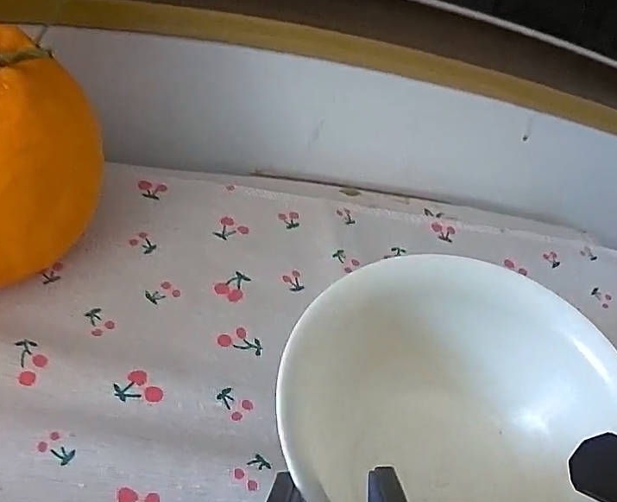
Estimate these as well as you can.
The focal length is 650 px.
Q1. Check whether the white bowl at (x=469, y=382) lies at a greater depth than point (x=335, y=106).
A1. No.

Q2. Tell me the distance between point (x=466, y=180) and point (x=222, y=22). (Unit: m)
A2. 0.17

